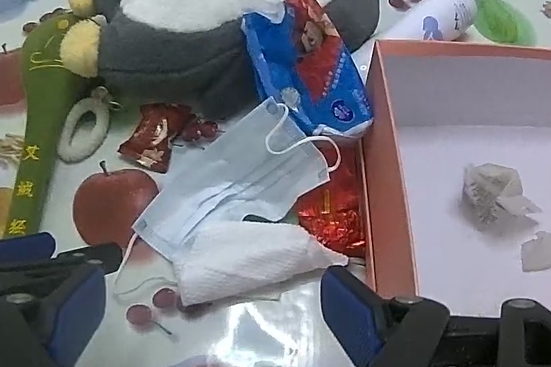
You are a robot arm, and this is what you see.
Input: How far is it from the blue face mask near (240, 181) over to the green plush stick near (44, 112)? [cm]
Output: 20.7
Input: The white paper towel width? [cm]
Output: 5.8
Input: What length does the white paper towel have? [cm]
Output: 12.2
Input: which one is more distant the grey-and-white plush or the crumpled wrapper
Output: grey-and-white plush
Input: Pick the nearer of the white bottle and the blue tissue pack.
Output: blue tissue pack
